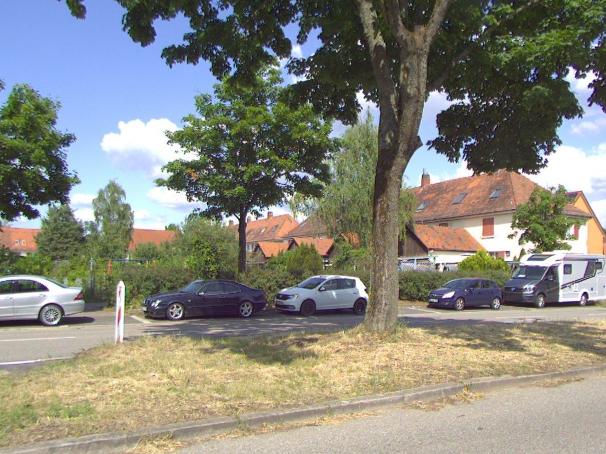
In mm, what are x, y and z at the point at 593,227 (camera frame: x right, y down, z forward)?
(35288, 223, 66122)

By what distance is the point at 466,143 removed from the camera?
480 inches

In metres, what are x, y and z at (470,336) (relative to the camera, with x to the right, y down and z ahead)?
(3.00, 1.89, 9.47)

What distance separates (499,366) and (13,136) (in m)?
15.6

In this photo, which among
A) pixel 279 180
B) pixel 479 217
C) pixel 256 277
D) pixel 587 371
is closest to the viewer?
pixel 587 371

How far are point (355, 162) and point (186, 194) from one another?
1791 centimetres

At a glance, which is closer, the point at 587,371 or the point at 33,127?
the point at 587,371

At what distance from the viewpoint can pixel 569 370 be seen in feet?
24.3

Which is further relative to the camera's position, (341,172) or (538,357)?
(341,172)

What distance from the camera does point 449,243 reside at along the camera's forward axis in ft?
139

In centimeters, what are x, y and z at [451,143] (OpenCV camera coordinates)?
(357, -192, 1300)

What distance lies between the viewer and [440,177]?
54.9 meters

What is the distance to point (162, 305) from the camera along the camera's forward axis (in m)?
17.1

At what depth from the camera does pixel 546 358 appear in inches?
306

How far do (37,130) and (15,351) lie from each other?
35.2ft

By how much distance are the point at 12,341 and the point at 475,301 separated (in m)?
22.7

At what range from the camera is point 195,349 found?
7595mm

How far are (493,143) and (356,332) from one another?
5.08 meters

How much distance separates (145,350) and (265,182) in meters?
14.9

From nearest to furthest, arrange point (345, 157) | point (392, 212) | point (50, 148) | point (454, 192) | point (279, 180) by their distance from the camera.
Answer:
point (392, 212) < point (50, 148) < point (279, 180) < point (345, 157) < point (454, 192)

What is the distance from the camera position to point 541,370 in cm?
723

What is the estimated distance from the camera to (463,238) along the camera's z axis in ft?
144

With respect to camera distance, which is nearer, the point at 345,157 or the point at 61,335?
the point at 61,335
